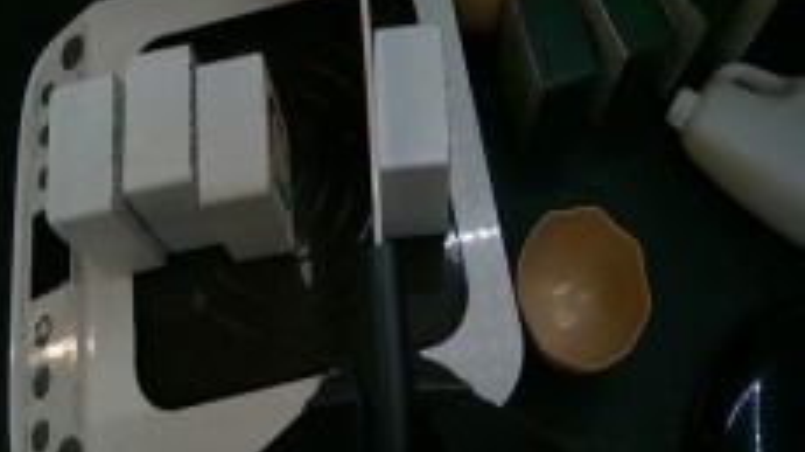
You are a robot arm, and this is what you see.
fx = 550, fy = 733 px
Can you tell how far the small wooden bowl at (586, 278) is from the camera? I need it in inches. 7.9
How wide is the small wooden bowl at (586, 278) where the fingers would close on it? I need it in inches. 1.7
